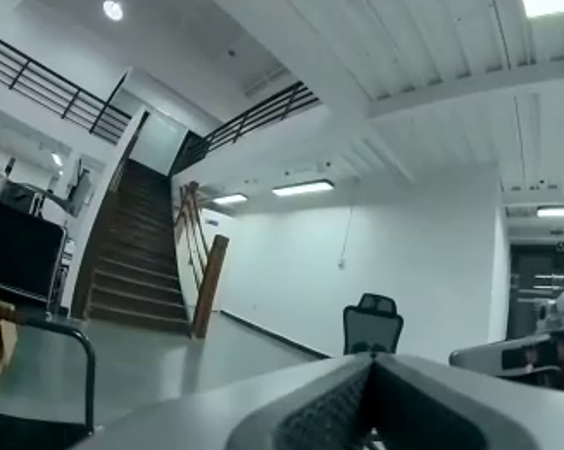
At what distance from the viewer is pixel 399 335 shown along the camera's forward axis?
186.8cm

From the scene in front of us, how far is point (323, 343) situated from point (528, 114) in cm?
345.7

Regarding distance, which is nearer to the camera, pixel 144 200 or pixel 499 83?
pixel 499 83

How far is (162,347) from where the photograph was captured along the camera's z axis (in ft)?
8.17

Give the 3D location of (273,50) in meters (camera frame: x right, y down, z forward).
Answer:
(-0.126, -1.195, 1.670)

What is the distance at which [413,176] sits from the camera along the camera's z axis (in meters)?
2.75

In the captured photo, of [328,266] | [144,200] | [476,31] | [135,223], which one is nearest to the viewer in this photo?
[476,31]

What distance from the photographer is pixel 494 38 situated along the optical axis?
3.545ft

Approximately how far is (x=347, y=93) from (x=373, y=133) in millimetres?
463

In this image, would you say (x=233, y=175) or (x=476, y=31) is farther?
(x=233, y=175)

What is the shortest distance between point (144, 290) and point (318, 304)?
2277 millimetres

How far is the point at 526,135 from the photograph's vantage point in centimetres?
161.6

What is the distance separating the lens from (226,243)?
3473mm

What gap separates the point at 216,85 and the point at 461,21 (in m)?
6.58

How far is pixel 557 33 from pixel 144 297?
4.63 metres

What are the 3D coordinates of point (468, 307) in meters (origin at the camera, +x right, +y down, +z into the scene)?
(1.724, 0.827, 1.982)

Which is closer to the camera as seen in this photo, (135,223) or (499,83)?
(499,83)

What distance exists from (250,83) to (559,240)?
756.4 centimetres

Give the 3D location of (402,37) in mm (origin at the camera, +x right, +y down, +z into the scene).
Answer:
(729, -1318, 1425)

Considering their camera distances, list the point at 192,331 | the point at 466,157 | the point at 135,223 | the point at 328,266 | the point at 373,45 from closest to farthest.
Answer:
the point at 373,45
the point at 466,157
the point at 192,331
the point at 328,266
the point at 135,223

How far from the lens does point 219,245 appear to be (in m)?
3.42

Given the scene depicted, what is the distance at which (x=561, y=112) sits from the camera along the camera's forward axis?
1.21m

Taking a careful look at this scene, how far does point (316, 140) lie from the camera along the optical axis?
273.2 cm
